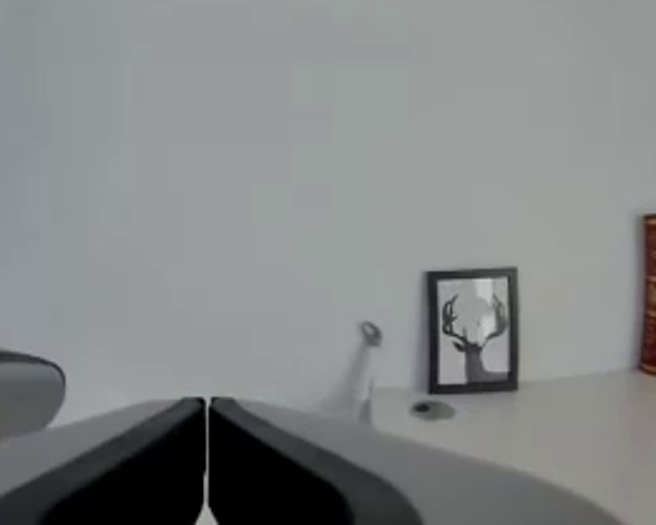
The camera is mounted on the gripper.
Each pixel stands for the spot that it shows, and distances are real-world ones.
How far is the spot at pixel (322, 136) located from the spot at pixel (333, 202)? approximately 4.6in
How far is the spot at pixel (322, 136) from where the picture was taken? approximately 25.8in
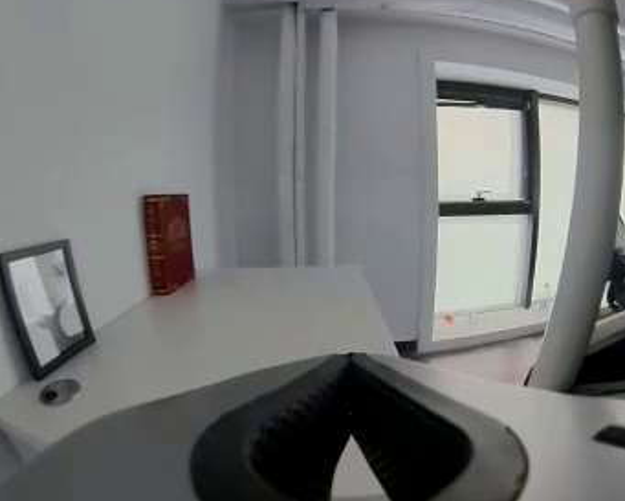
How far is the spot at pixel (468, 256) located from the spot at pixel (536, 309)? approximately 30.4in
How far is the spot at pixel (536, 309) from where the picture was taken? approximately 70.2in
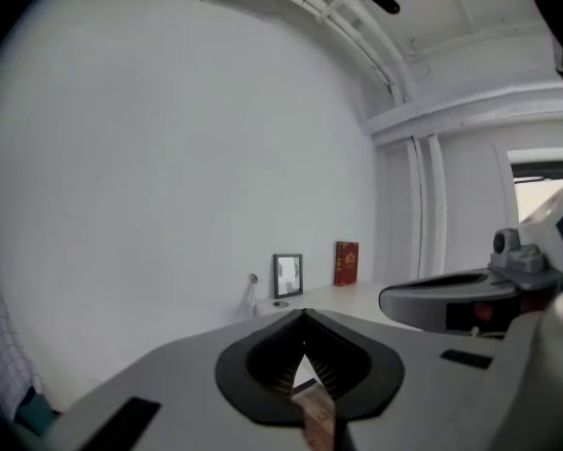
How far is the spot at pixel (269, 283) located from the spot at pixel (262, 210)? approximately 13.0in
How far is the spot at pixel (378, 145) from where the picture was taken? approximately 46.9in
